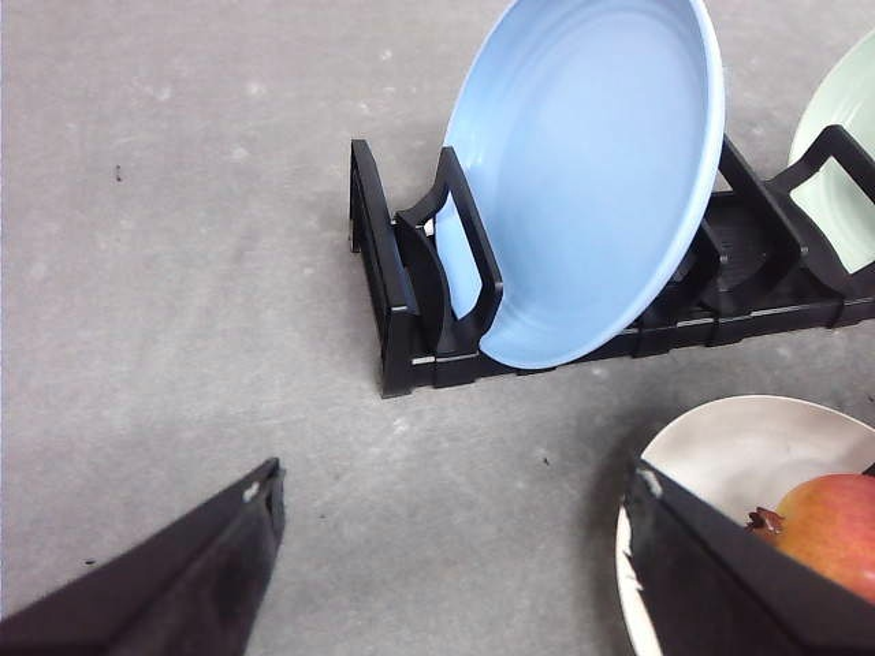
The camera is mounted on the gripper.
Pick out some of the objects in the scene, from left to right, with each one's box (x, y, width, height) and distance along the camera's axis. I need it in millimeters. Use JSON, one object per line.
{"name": "black dish rack", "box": [350, 126, 525, 270], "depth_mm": 418}
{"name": "light blue plate", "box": [436, 0, 289, 369], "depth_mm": 315}
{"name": "white plate", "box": [615, 396, 260, 260], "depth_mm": 348}
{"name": "red pomegranate", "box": [748, 474, 127, 130], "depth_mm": 257}
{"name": "light green plate", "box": [790, 31, 85, 242], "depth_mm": 435}

